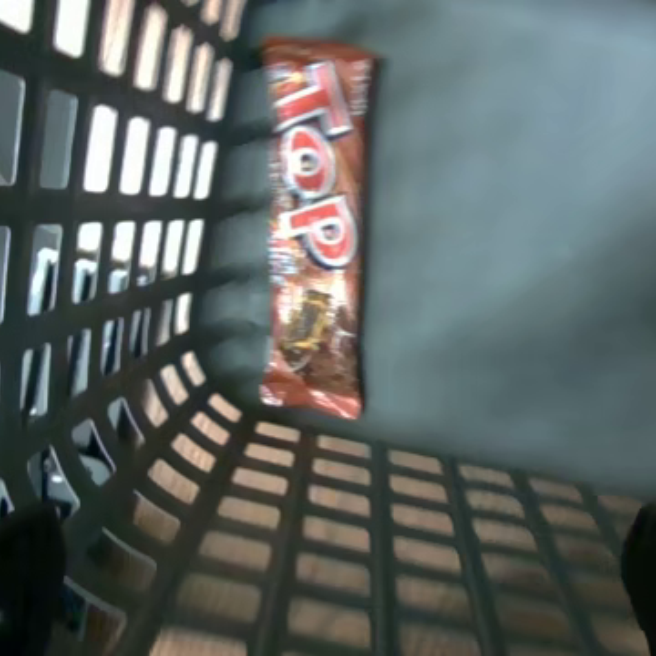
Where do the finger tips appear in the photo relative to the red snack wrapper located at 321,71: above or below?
below
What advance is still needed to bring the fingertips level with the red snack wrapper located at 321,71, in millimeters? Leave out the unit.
212
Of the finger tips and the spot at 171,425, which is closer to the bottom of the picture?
the finger tips
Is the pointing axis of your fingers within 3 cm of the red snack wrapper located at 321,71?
no
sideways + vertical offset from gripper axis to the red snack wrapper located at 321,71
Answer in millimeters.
left by 7 and up by 59
